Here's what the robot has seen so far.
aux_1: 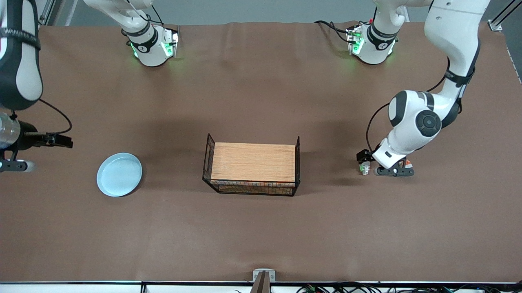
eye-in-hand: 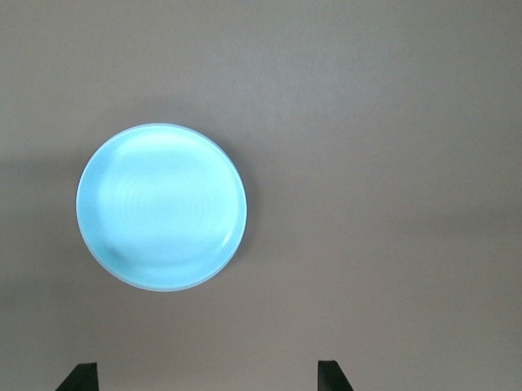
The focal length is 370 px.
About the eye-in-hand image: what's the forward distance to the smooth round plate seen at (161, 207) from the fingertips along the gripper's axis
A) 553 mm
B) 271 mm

B) 271 mm

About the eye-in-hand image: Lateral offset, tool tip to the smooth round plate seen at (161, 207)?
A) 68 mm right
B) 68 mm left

B) 68 mm left

